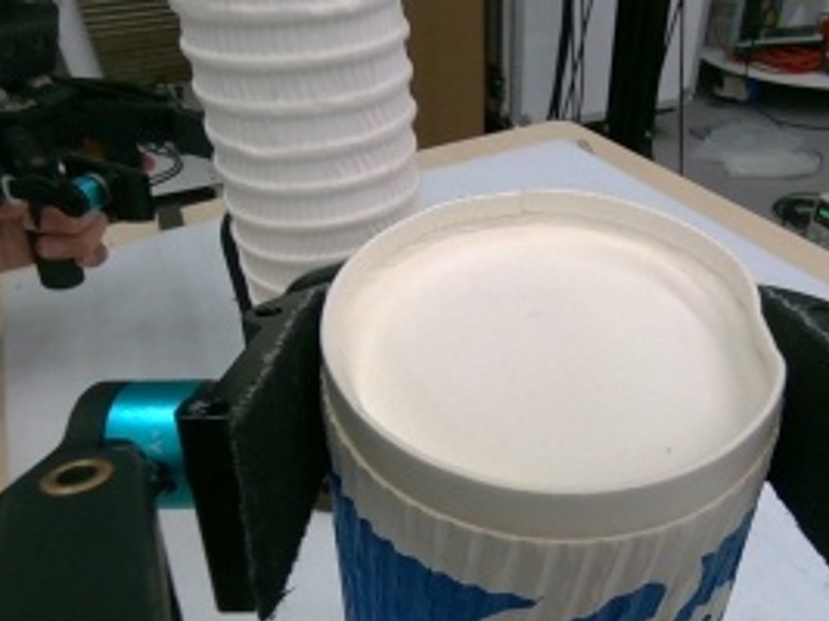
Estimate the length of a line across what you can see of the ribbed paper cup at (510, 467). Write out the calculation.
True size ≈ 5.5 cm
Opposite edges: (333, 467), (765, 467)
Apparent size = 765 - 333 = 432 px
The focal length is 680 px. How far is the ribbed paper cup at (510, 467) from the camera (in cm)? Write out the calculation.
Distance = focal length * true size / apparent size = 680 * 5.5 / 432 = 8.7 cm
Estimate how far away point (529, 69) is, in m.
2.060
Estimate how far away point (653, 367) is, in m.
0.090
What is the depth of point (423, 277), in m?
0.104
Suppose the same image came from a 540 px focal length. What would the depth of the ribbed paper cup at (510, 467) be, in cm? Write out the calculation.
Distance = focal length * true size / apparent size = 540 * 5.5 / 432 = 6.9 cm
